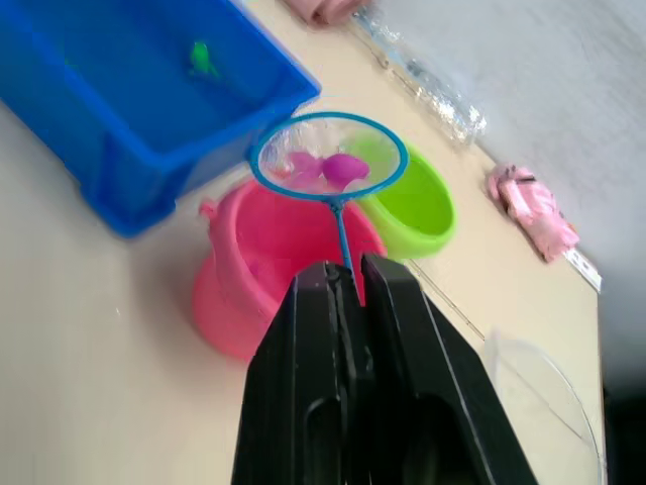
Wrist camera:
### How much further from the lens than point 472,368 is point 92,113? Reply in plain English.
Approximately 16.2 centimetres.

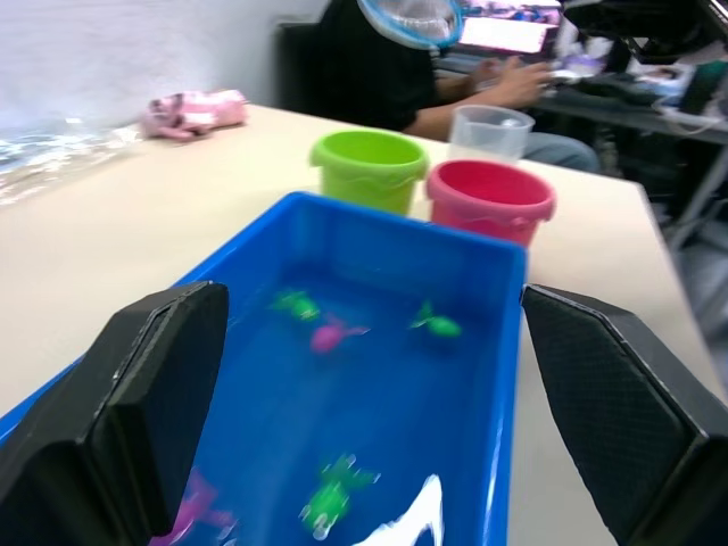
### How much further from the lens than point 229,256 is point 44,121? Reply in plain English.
Approximately 33.1 centimetres.

